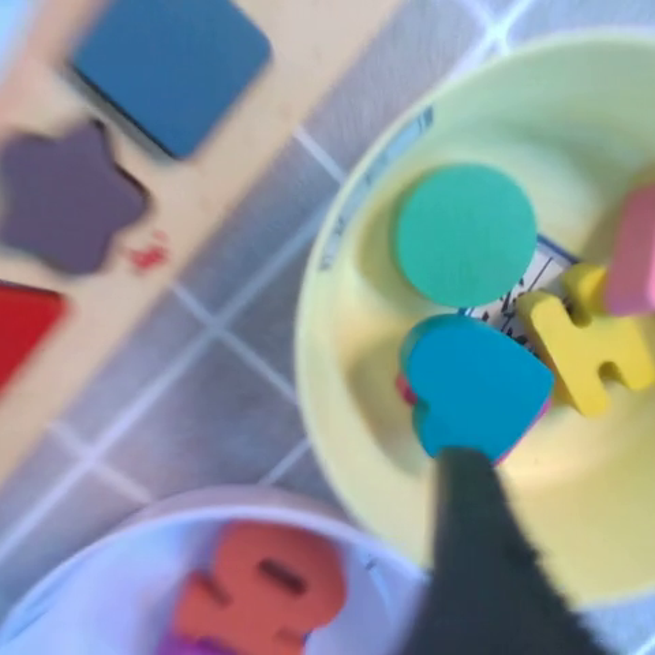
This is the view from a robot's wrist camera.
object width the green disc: 3.4 centimeters
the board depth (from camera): 20.6 centimeters
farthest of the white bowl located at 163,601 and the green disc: The white bowl
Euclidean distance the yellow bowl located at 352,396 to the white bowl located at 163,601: 7.9 centimeters
